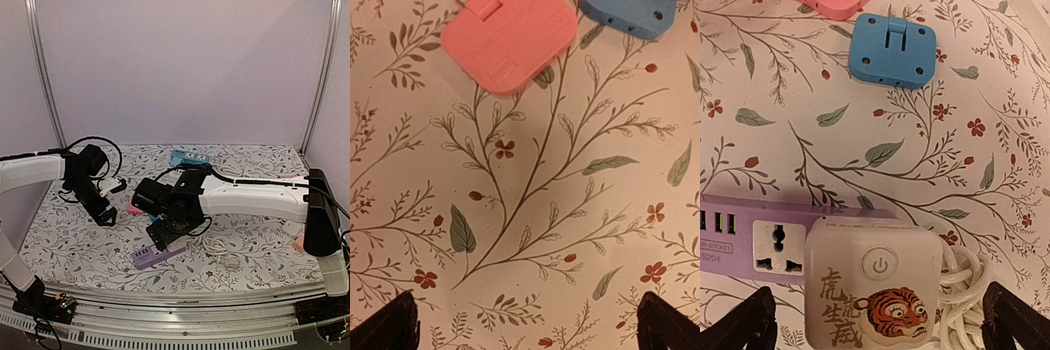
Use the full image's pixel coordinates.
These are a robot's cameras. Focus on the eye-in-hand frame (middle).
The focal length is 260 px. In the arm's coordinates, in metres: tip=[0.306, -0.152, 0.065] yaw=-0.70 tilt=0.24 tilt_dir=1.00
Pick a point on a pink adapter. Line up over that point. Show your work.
Pink adapter: pixel (508, 39)
Where the gripper would land: (530, 241)
Gap right in the picture ≈ -0.011 m
Gap up in the picture ≈ 0.116 m
Picture right, in the arm's axes = (cos(yaw), sin(yaw)) = (cos(-0.70), sin(-0.70)) = (0.765, -0.644)
Picture up, in the arm's axes = (-sin(yaw), cos(yaw)) = (0.644, 0.765)
Move = gap right × picture right + gap up × picture up = -0.011 × (0.765, -0.644) + 0.116 × (0.644, 0.765) = (0.066, 0.096) m
Goal = tip + move = (0.306, -0.152) + (0.066, 0.096) = (0.372, -0.056) m
Distance to move = √(0.066² + 0.096²) = 0.116 m
Lined up already (within 0.02 m)? 0.116 ≥ 0.02, so no
